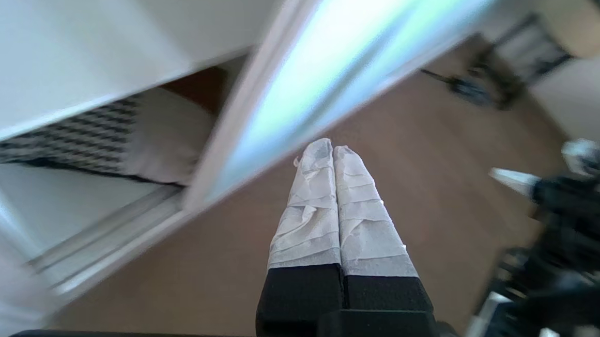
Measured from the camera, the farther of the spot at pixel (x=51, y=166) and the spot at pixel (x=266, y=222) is the spot at pixel (x=266, y=222).
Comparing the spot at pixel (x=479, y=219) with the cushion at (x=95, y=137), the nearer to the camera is the cushion at (x=95, y=137).
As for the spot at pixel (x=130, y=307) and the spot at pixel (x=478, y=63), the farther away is the spot at pixel (x=478, y=63).
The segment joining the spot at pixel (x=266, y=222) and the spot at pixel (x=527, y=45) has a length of 1.77 meters.
